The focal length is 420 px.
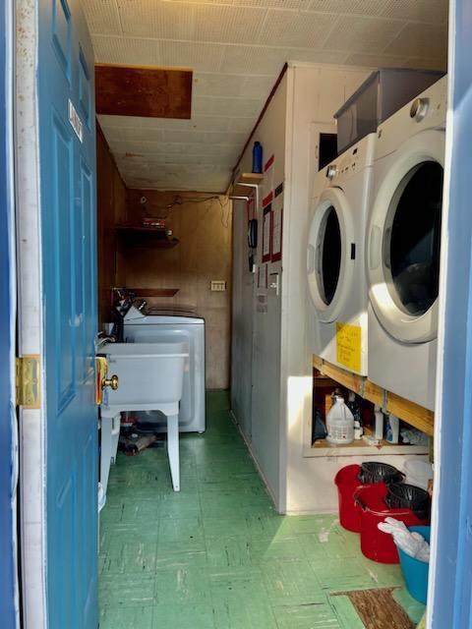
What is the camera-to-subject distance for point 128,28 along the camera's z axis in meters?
1.84

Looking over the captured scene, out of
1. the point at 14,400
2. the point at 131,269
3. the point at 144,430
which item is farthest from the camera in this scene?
the point at 131,269

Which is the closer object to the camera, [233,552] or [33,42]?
[33,42]

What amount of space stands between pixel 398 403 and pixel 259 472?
171 cm

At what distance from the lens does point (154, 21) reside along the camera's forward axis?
1.78 metres

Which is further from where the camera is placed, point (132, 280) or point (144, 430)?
point (132, 280)

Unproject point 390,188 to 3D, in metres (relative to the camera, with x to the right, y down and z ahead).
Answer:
(0.46, -0.38, 1.24)

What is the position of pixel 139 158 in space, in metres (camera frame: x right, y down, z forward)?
(-0.84, -1.35, 3.62)

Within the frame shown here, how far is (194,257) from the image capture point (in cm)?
478

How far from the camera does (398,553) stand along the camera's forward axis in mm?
1729

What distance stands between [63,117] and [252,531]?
6.45 feet

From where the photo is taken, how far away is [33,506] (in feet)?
2.50

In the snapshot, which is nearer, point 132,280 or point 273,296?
point 273,296

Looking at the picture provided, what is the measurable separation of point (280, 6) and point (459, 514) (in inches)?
72.5

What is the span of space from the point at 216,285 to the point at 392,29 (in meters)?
3.29

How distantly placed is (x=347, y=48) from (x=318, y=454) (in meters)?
2.03

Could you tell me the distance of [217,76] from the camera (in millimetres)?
2225

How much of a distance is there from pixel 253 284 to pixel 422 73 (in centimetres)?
177

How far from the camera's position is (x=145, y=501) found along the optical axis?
2.36 meters

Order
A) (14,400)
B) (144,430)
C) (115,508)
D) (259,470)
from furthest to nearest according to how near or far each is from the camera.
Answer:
(144,430)
(259,470)
(115,508)
(14,400)

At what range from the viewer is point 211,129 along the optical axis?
9.74 ft

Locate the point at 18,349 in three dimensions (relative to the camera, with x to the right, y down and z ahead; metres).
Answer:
(-0.39, 0.06, 0.74)

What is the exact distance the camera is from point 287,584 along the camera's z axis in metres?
1.73
